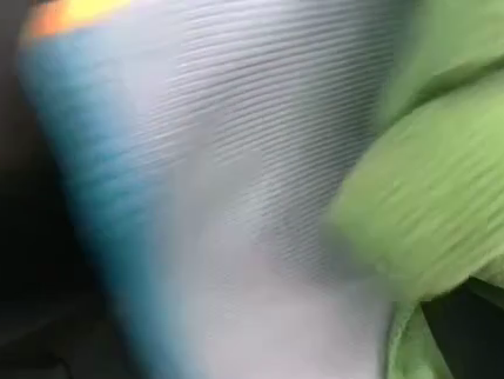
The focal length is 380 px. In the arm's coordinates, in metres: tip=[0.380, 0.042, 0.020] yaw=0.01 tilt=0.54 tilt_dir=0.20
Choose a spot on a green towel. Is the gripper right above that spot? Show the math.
Green towel: at (488, 194)
Going straight down, the gripper lands at: (300, 282)
Offset right in the image ≈ 0.022 m
Offset up in the image ≈ 0.029 m
Image right, in the arm's axes = (cos(yaw), sin(yaw)) = (cos(0.01), sin(0.01)) = (1.000, 0.010)
Image up, in the arm's axes = (-sin(yaw), cos(yaw)) = (-0.010, 1.000)
Move = offset right · image right + offset up · image up = 0.022 · (1.000, 0.010) + 0.029 · (-0.010, 1.000) = (0.022, 0.029) m
New position = tip + move = (0.380, 0.042) + (0.022, 0.029) = (0.402, 0.071) m
Distance to move = √(0.022² + 0.029²) = 0.036 m
Lined up (within 0.02 m)? 0.036 ≥ 0.02, so no
